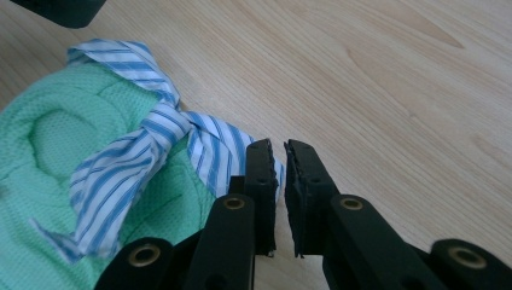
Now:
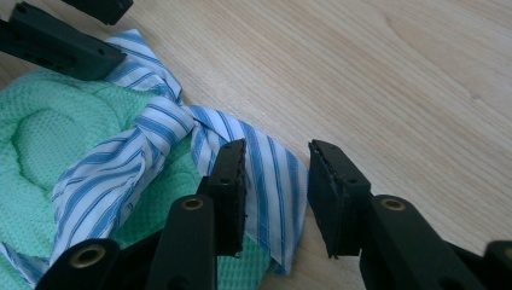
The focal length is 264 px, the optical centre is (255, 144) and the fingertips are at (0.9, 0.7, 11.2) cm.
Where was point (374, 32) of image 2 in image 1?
[338, 60]
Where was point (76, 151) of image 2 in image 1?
[88, 148]
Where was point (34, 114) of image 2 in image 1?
[47, 114]
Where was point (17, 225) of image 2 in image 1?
[34, 209]
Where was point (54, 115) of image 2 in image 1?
[65, 116]
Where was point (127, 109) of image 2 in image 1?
[131, 112]
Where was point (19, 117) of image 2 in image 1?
[35, 117]
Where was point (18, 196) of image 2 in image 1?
[36, 185]
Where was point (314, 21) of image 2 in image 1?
[290, 49]
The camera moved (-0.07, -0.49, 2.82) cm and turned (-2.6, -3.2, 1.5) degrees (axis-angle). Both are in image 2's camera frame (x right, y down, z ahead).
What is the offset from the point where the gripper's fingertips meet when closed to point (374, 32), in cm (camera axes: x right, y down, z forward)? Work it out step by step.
Match in image 1: (338, 60)
Lens distortion: small, but the shift is too small to rely on once the turn is undone
Depth: about 13.6 cm
Right of the camera = (x - centre x) * depth / focal length = (374 - 255) * 13.6 / 264 = 6.1 cm
Down from the camera = (y - centre y) * depth / focal length = (32 - 144) * 13.6 / 264 = -5.8 cm
Offset = (right, down, depth) - fingertips = (6.1, -5.8, 13.6) - (0.9, 0.7, 11.2) = (5.2, -6.5, 2.4) cm
Would closing now pinch that exact spot? no
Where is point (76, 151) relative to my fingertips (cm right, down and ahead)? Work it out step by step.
Match in image 1: (88, 148)
Lens distortion: small
Without the rotation = (88, 148) rotated by (2.6, 3.2, -1.5) degrees = (108, 140)
Parallax in x = 108 - 76 = 32 px
Pixels from centre = 108 - 255 = -147 px
Depth = (focal length * move right - pixels from centre * move ahead) / parallax = (264 * (-0.07) - (-147) * 2.82) / 32 = (-18.48 - (-414.54)) / 32 = 396.06 / 32 = 12.4 cm
Right of the camera = (x - centre x) * depth / focal length = (76 - 255) * 12.4 / 264 = -8.4 cm
Down from the camera = (y - centre y) * depth / focal length = (151 - 144) * 12.4 / 264 = 0.3 cm
Offset = (right, down, depth) - fingertips = (-8.4, 0.3, 12.4) - (0.9, 0.7, 11.2) = (-9.3, -0.4, 1.2) cm
Would closing now pinch that exact spot? no
